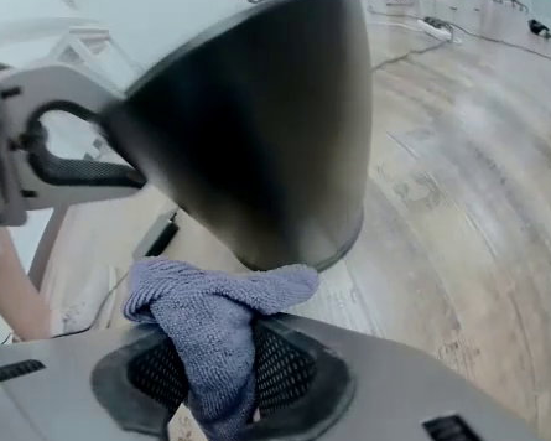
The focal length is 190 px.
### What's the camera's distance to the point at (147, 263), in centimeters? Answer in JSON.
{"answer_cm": 8.6}

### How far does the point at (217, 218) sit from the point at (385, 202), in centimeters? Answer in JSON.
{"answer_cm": 24.1}

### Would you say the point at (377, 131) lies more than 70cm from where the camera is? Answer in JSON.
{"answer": false}

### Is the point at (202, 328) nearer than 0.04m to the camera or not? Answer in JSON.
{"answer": false}

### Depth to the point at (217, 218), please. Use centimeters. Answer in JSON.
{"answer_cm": 14.0}

